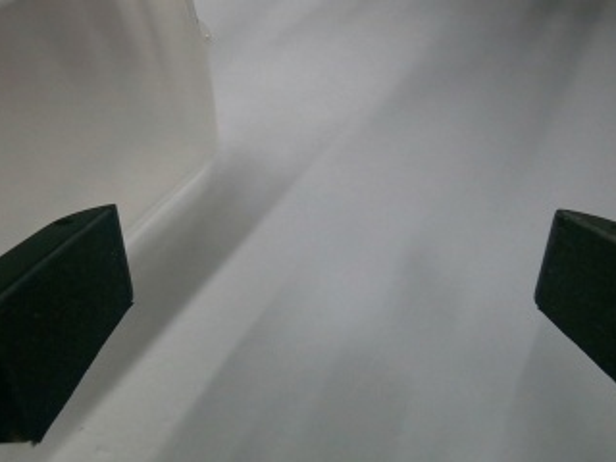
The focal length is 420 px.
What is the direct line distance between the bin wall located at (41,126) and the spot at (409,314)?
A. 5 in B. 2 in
A.
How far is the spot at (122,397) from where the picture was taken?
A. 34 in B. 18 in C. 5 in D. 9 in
C.
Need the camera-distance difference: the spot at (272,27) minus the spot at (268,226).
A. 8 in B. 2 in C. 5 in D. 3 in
D.
